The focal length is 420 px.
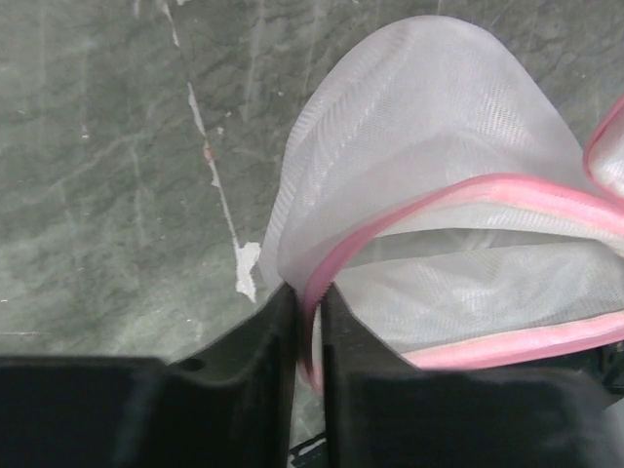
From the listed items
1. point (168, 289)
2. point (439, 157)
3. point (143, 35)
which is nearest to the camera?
point (439, 157)

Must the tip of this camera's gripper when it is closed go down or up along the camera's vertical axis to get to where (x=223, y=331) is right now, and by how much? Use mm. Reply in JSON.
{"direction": "down", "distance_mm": 34}

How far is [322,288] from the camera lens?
4.94 inches

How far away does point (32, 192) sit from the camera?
184 mm

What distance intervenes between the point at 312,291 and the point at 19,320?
5.87 inches

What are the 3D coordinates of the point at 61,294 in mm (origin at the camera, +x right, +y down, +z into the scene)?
(-115, 28, 196)

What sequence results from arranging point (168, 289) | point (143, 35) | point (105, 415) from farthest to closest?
point (168, 289), point (143, 35), point (105, 415)

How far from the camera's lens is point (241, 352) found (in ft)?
0.269

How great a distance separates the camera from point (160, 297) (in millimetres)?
213

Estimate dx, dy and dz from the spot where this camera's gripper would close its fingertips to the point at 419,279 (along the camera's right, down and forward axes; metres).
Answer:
(0.053, 0.004, 0.053)

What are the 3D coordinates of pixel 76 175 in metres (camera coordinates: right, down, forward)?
(-0.104, -0.026, 0.189)

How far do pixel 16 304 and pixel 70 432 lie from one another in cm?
19.6

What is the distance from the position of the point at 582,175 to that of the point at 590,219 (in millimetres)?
22

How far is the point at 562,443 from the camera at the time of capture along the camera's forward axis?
1.16 inches

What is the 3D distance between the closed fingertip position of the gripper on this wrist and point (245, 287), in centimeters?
8.7

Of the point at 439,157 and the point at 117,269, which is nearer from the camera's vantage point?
the point at 439,157

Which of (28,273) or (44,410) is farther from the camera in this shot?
(28,273)

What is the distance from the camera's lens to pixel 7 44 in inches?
6.74

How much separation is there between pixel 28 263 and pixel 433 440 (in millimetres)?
207

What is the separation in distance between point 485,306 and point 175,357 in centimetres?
16.2

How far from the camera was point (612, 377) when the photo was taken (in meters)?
0.362

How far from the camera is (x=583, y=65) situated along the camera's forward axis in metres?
0.291

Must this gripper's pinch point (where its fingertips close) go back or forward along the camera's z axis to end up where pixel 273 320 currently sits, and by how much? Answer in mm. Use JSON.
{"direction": "back", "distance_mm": 48}

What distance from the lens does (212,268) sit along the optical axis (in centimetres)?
22.0

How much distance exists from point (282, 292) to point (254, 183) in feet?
0.348

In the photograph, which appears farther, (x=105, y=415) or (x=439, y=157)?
(x=439, y=157)

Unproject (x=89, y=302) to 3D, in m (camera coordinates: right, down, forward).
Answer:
(-0.105, 0.032, 0.201)
